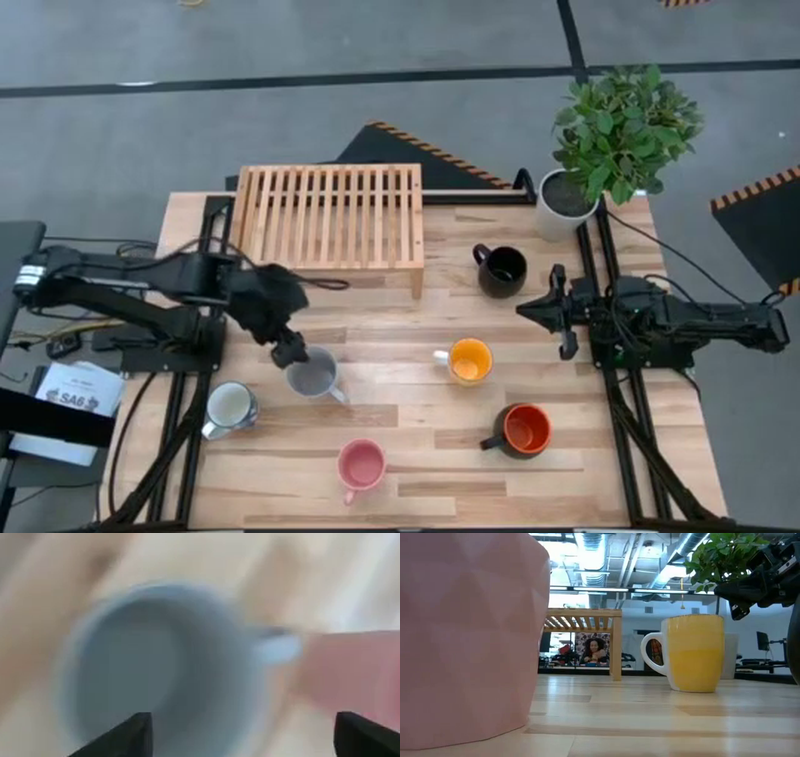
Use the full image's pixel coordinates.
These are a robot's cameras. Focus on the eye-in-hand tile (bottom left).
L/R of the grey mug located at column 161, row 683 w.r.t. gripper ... left
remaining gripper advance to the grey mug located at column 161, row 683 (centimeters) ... 14.8
